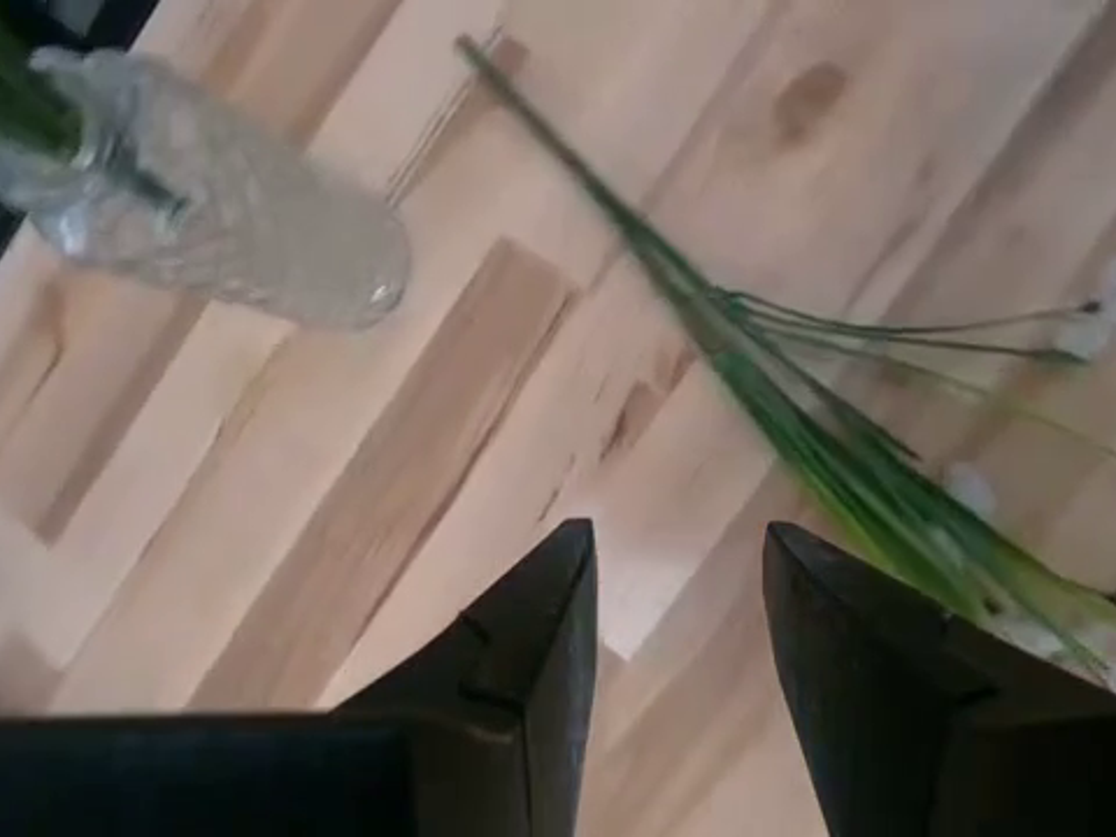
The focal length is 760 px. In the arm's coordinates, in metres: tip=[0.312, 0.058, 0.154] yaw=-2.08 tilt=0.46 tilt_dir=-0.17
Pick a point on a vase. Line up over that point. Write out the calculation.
Vase: at (189, 205)
Where the gripper would land: (724, 504)
Error right in the picture ~ -0.129 m
Error up in the picture ~ 0.078 m
Picture right, in the arm's axes = (cos(yaw), sin(yaw)) = (cos(-2.08), sin(-2.08)) = (-0.487, -0.873)
Picture up, in the arm's axes = (-sin(yaw), cos(yaw)) = (0.873, -0.487)
Move = error right * picture right + error up * picture up = -0.129 * (-0.487, -0.873) + 0.078 * (0.873, -0.487) = (0.131, 0.075) m
Target = tip + move = (0.312, 0.058) + (0.131, 0.075) = (0.443, 0.133) m
Length of the move = sqrt(0.131**2 + 0.075**2) = 0.151 m
Lined up before moving (within 0.02 m)? 0.151 >= 0.02, so no
